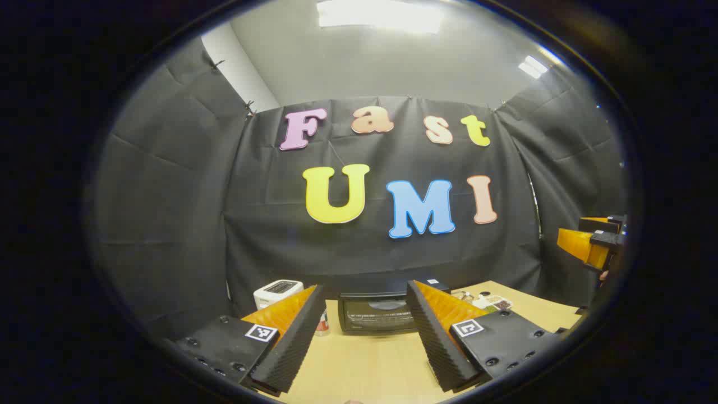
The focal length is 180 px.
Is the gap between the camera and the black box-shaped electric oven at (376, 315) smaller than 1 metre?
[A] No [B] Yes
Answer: B
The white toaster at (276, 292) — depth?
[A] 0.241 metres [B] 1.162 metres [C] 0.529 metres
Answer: C
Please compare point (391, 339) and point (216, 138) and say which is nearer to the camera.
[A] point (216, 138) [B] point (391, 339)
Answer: B
